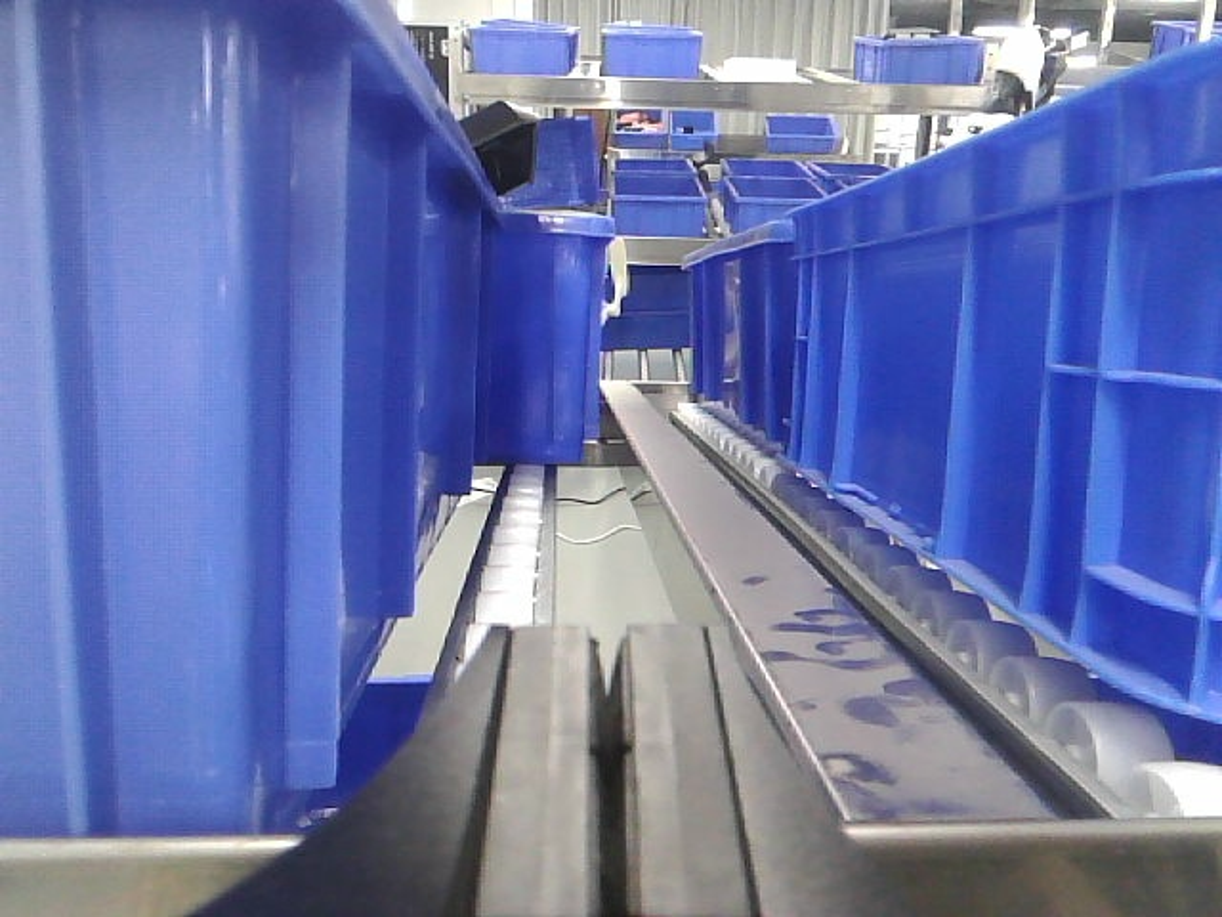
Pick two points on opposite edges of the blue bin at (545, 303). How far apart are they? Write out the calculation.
True size ≈ 17.5 cm
Opposite edges: (538, 463), (550, 215)
Size in pixels = sqrt((550 - 538)^2 + (463 - 215)^2) = 248 px
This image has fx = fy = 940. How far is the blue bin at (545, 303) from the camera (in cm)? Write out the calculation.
Distance = focal length * true size / size in pixels = 940 * 17.5 / 248 = 66.3 cm
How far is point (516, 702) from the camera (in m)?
0.09
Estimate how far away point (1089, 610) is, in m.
0.26
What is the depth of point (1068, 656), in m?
0.27
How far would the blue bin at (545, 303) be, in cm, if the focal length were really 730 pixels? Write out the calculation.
Distance = focal length * true size / size in pixels = 730 * 17.5 / 248 = 51.5 cm
